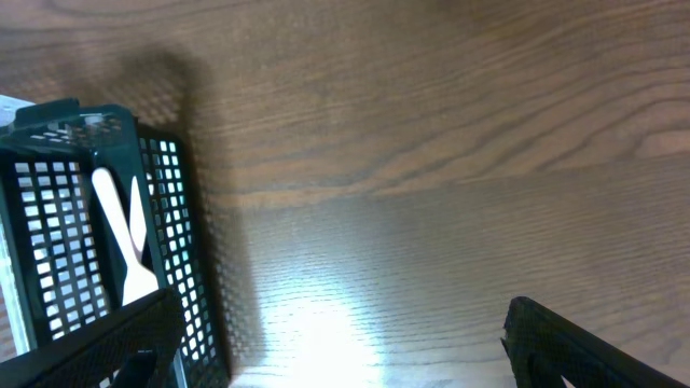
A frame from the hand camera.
### How far ahead of your fingertips is the white utensil at (140, 279), counting only the way the gripper faces?
About 19.7 centimeters

### how far r the fingers from the black basket at (63, 139)
About 32.5 centimeters

### How far left or right should I steer the arm to line up with the white utensil at (140, 279)?
19.6 centimeters left

